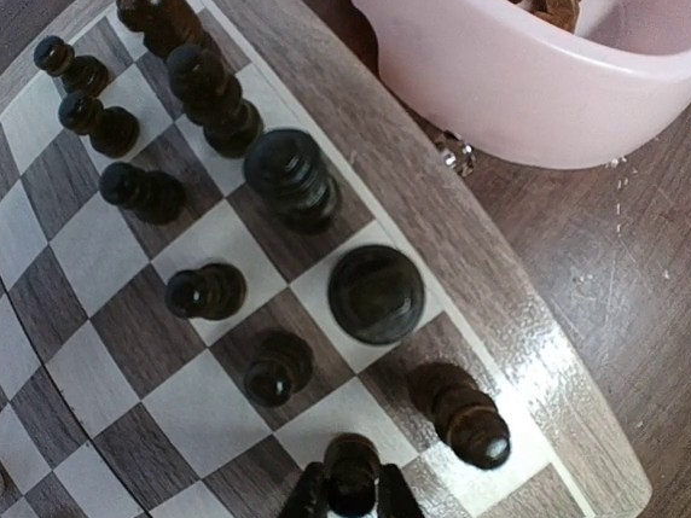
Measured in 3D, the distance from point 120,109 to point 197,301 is 2.7 inches.
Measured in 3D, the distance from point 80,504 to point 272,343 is 4.1 inches.
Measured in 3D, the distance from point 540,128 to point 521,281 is 1.8 inches.
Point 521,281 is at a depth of 4.2 inches.
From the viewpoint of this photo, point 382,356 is 4.2 inches away.
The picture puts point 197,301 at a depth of 3.3 inches.
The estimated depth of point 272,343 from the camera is 3.9 inches.
